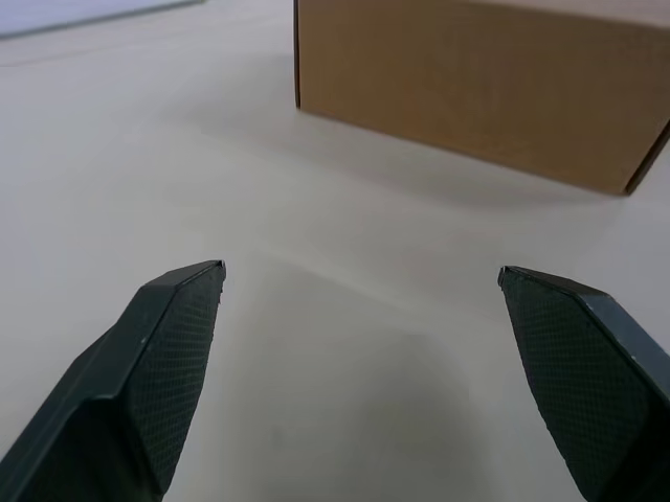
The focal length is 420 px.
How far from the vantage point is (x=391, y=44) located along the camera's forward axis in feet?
0.594

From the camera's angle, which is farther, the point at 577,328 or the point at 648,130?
the point at 648,130

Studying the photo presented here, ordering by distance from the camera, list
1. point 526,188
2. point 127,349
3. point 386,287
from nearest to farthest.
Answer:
point 127,349
point 386,287
point 526,188

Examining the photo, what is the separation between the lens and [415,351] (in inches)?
4.30

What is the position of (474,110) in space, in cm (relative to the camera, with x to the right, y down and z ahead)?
(6.3, -6.4, 18.4)

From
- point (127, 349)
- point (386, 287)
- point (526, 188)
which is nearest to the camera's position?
point (127, 349)

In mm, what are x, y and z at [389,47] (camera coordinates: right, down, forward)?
(24, -91, 182)

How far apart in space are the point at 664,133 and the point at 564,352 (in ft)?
0.445

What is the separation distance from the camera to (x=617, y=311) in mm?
68

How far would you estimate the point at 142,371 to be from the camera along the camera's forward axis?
0.197 feet

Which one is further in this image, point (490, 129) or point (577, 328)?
point (490, 129)

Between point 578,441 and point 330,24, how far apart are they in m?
0.186

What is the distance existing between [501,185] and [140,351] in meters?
0.161

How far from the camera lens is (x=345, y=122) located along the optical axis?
21.4cm

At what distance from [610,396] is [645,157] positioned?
0.148 metres

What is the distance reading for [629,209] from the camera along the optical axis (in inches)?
6.61

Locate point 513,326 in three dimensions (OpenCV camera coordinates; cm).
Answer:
(4.1, 1.7, 9.3)

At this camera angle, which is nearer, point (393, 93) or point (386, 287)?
point (386, 287)

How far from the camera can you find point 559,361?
2.95 inches

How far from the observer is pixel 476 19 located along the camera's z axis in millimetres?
160

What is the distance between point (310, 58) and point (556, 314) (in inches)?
6.79

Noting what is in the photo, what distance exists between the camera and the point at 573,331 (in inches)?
2.83
